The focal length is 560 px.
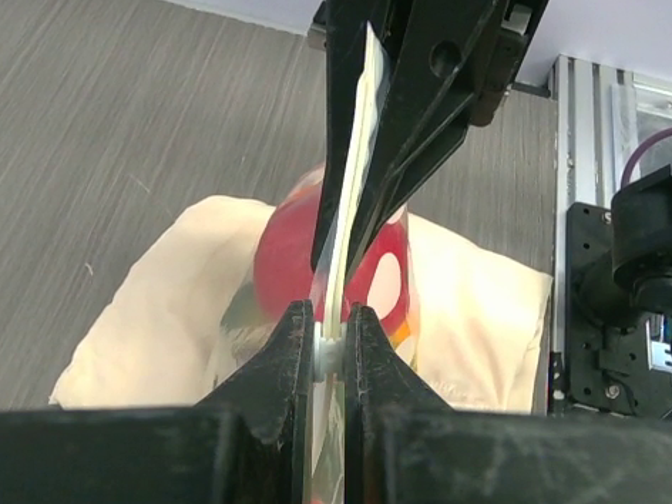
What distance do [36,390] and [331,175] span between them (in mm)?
348

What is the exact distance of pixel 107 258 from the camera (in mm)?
468

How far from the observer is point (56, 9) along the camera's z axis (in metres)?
0.594

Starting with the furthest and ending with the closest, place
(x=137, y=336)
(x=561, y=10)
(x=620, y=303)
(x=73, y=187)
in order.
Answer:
1. (x=561, y=10)
2. (x=73, y=187)
3. (x=620, y=303)
4. (x=137, y=336)

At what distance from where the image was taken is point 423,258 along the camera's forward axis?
0.469 meters

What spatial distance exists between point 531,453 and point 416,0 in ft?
0.444

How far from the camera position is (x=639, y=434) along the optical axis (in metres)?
0.034

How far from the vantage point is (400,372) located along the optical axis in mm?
97

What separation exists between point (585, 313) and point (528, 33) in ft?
1.203

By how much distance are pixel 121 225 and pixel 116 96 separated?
0.150m

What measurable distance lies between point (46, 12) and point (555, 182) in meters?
0.566

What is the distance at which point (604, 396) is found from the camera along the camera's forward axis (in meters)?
0.456

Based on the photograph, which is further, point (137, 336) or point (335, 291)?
point (137, 336)

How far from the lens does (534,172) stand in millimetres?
570

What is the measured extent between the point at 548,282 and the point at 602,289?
44mm

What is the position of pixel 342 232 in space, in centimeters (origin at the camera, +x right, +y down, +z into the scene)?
(0.2, -0.5, 14.6)

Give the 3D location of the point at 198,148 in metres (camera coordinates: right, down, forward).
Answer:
(-0.131, -0.098, 0.532)

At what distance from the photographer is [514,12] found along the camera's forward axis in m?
0.172

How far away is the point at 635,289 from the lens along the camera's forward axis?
40.4 centimetres

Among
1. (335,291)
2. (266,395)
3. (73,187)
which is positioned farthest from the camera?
(73,187)

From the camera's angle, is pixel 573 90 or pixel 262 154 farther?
pixel 573 90

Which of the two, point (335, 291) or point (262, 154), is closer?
point (335, 291)

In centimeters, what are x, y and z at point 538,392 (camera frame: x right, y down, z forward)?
(16.8, 11.6, 46.0)
